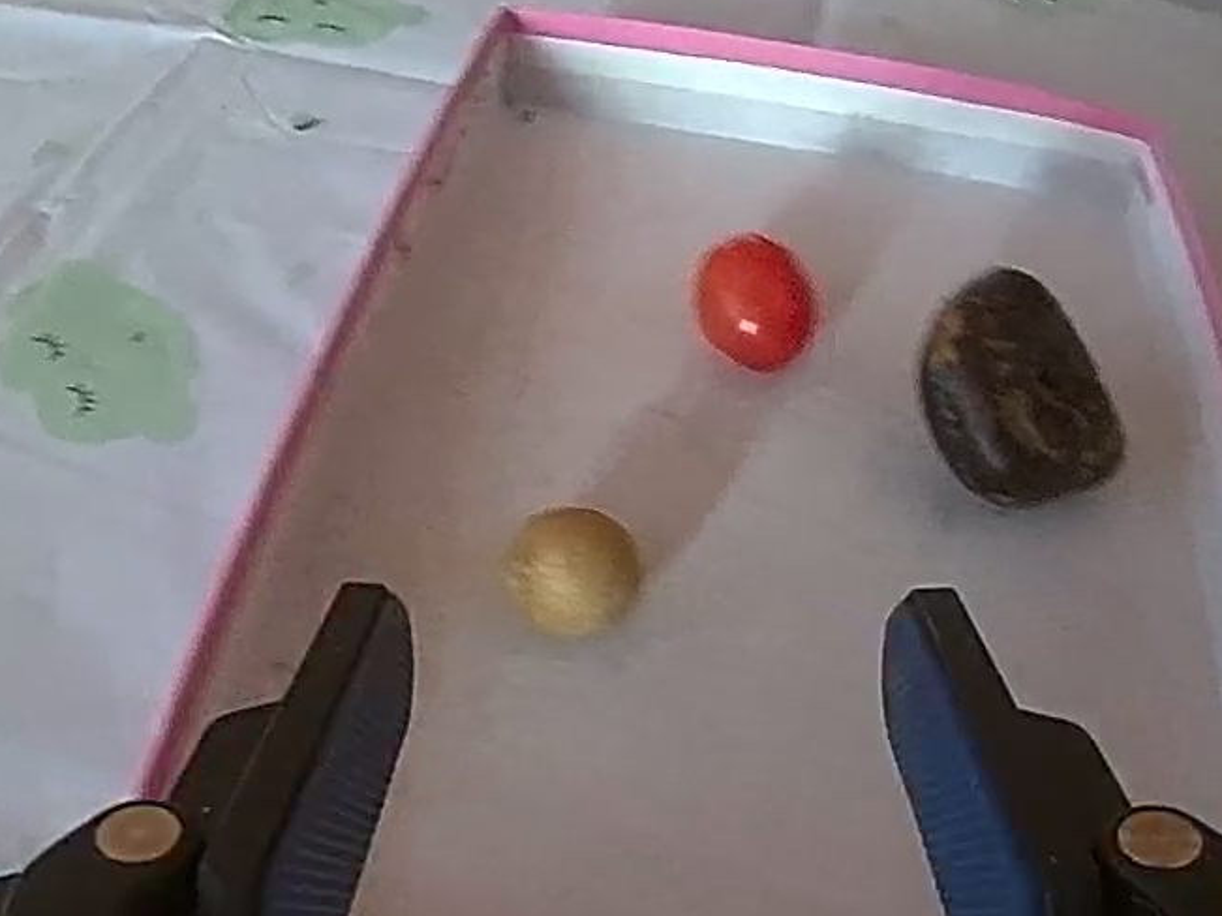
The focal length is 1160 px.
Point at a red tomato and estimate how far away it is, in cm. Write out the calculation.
Position in the image: (749, 290)
Edges: (755, 235), (755, 368)
Apparent span = 368 − 235 = 133 px
True span ≈ 2.9 cm
Distance from the camera = focal length × true span / apparent span = 1160 × 2.9 / 133 = 25.3 cm
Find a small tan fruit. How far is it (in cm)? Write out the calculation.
Position in the image: (573, 569)
Edges: (525, 524), (620, 618)
Apparent span = √((620 − 525)² + (618 − 524)²) = 134 px
True span ≈ 2.3 cm
Distance from the camera = focal length × true span / apparent span = 1160 × 2.3 / 134 = 19.9 cm
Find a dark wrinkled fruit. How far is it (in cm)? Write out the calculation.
Position in the image: (1022, 417)
Edges: (959, 291), (1061, 496)
Apparent span = √((1061 − 959)² + (496 − 291)²) = 229 px
True span ≈ 4.6 cm
Distance from the camera = focal length × true span / apparent span = 1160 × 4.6 / 229 = 23.3 cm
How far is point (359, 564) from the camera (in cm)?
21.0
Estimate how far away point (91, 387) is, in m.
0.241
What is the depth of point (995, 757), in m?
0.087
